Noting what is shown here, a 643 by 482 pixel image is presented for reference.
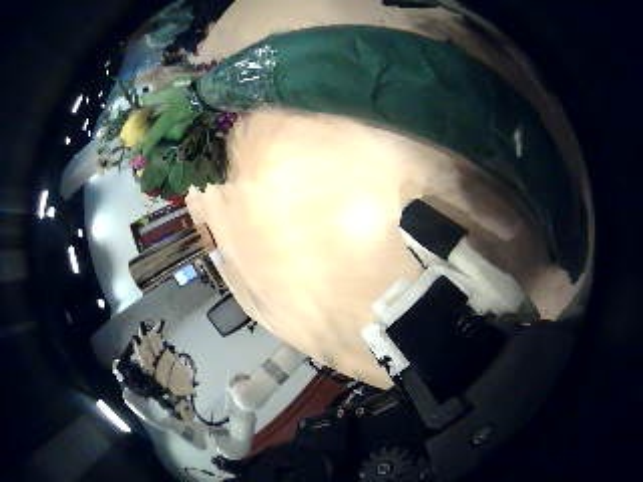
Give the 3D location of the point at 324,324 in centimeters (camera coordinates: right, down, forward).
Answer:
(1.1, 12.1, 19.4)

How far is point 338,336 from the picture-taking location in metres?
0.188

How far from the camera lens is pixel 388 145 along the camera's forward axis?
66 millimetres

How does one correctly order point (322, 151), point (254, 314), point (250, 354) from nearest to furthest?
point (322, 151) → point (254, 314) → point (250, 354)

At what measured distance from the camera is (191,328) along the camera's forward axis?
5.494 feet

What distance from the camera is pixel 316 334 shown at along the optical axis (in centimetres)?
23.1

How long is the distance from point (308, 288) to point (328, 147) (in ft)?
0.484

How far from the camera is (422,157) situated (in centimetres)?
5.9

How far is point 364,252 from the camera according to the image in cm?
10.5

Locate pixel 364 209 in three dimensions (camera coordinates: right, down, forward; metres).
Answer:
(0.030, -0.017, 0.092)

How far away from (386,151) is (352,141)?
0.068 ft

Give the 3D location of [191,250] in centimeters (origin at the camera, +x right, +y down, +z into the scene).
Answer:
(-36.2, 3.6, 36.4)

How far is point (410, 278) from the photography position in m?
0.090

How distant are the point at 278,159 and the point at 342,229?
0.079 metres

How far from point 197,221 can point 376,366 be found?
0.721 m

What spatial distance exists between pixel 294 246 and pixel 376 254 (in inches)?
3.34

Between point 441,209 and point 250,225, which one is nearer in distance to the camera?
point 441,209

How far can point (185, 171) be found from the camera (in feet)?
0.407

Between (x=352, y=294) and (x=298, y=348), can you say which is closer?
(x=352, y=294)

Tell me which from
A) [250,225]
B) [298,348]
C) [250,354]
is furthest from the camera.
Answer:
[250,354]

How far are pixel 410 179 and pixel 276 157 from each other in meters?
0.104

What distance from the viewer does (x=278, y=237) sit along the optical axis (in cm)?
16.9

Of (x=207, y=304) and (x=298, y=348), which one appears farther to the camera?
(x=207, y=304)
